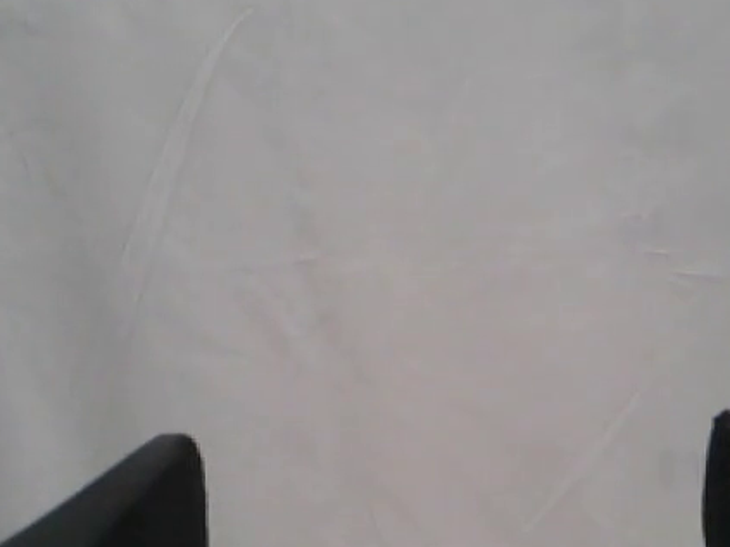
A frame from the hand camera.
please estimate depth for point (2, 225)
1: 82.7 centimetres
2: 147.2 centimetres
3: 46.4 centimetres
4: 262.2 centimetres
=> 1
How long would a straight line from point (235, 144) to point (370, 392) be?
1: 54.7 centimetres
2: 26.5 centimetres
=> 2
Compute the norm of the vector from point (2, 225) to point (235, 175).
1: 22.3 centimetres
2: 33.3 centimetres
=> 1
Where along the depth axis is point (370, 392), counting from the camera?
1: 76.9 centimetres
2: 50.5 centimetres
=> 1
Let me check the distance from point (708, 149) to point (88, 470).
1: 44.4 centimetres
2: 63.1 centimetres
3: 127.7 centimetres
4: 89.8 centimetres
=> 2
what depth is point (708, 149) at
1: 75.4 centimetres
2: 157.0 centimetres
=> 1
